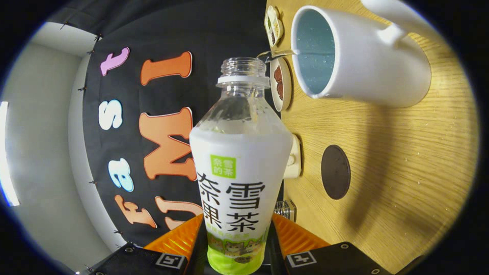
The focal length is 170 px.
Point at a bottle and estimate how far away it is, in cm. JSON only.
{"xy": [240, 168], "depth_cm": 7.8}
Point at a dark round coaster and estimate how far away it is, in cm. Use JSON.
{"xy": [335, 172], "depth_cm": 23.7}
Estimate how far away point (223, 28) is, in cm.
61.0
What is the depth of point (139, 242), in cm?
95.0
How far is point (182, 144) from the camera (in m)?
0.711
